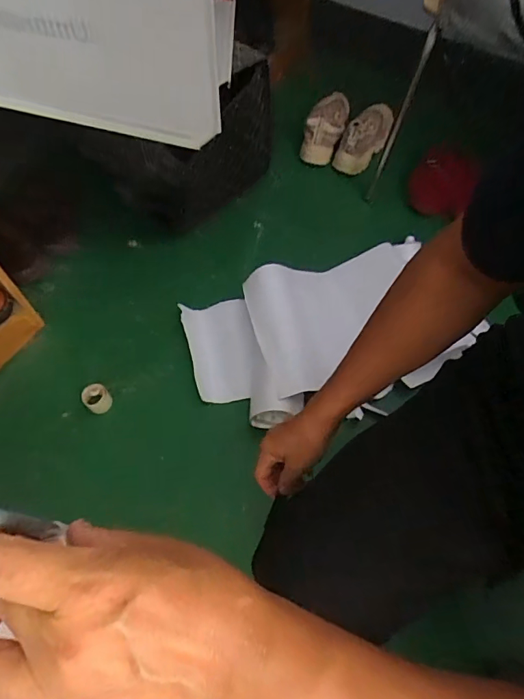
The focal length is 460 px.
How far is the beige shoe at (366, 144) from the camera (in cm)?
121.6
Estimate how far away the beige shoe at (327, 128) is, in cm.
123.3
